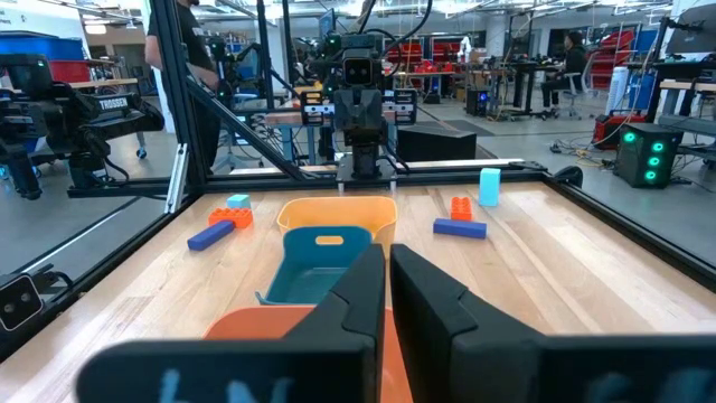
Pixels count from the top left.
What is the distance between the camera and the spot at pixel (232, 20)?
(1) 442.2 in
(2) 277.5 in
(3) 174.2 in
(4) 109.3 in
(3)
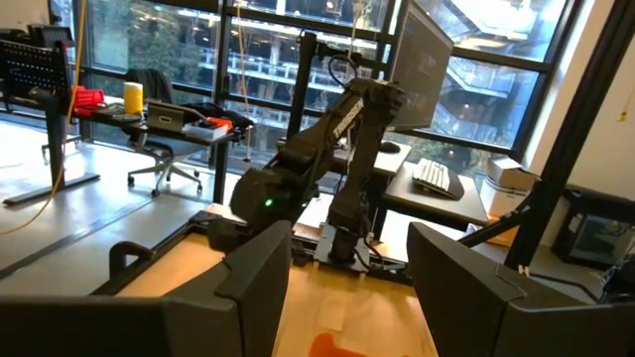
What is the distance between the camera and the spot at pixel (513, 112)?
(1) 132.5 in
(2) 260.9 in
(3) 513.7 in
(1)
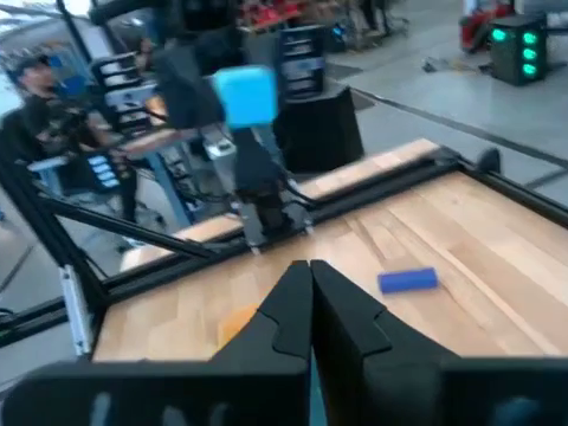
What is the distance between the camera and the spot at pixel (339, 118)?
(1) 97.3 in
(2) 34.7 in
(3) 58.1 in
(1)
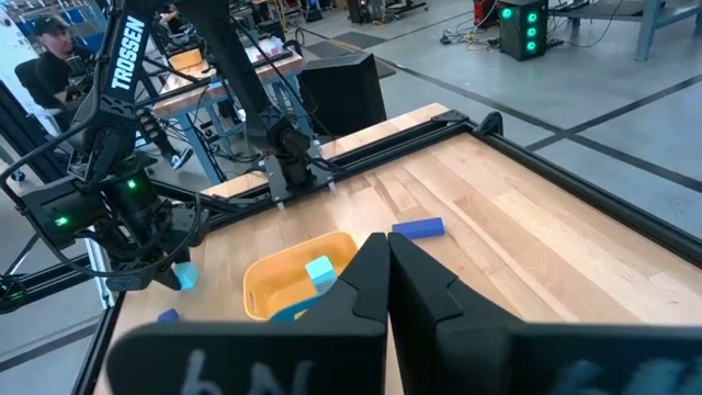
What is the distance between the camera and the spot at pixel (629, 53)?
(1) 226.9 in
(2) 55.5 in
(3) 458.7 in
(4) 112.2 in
(4)
